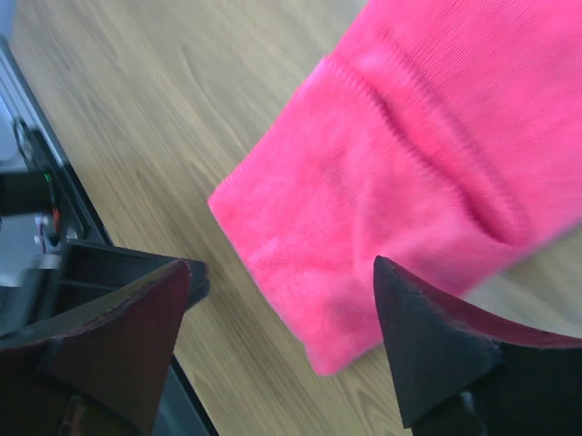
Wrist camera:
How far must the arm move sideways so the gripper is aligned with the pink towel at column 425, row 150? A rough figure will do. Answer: 74 mm to the right
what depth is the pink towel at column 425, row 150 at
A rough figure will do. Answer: 187 mm
